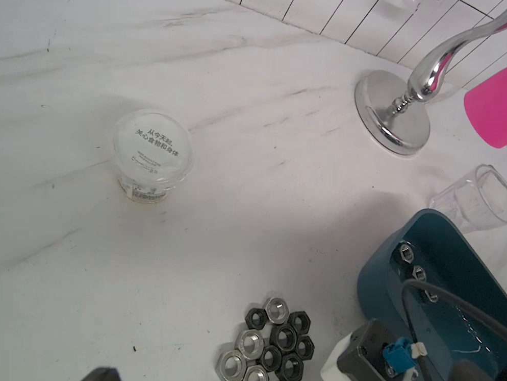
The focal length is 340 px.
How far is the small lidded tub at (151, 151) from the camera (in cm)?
28.1
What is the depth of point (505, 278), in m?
0.556
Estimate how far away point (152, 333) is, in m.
0.288
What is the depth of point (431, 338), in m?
0.422
